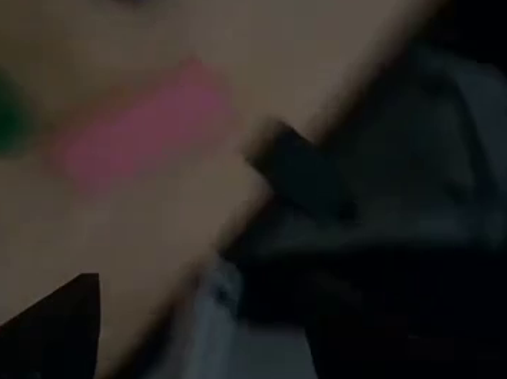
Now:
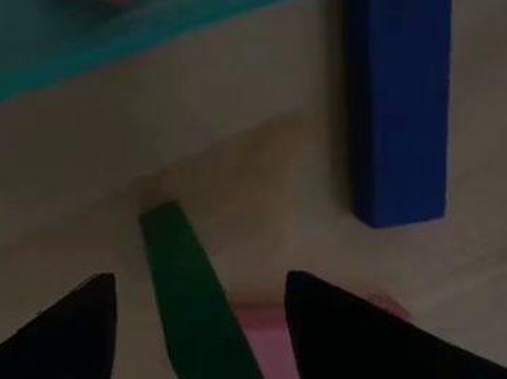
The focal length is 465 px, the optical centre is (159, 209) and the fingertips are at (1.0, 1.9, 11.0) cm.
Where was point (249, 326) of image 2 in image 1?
[88, 126]
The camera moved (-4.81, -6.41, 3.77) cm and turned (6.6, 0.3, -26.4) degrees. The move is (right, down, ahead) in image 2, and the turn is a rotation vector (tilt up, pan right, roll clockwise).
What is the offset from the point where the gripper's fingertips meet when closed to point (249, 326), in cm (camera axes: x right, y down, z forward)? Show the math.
In image 1: (88, 126)
Lens distortion: small
Without the rotation = (88, 126) rotated by (-6.6, -0.3, 26.4) degrees = (118, 156)
Shift in y = 156 − 326 = -170 px
Pixels from centre = 156 − 209 = -53 px
Depth = (focal length × move down − pixels from centre × move ahead) ÷ shift = (465 × (-6.41) − (-53) × 3.77) ÷ (-170) = (-2980.65 − (-199.81)) ÷ (-170) = -2780.84 ÷ (-170) = 16.4 cm
Right of the camera = (x − centre x) × depth ÷ focal length = (249 − 159) × 16.4 ÷ 465 = 3.2 cm
Down from the camera = (y − centre y) × depth ÷ focal length = (326 − 209) × 16.4 ÷ 465 = 4.1 cm
From the fingertips = (right, down, depth) − fingertips = (3.2, 4.1, 16.4) − (1.0, 1.9, 11.0) = (2.2, 2.2, 5.4) cm
Between the fingers? no
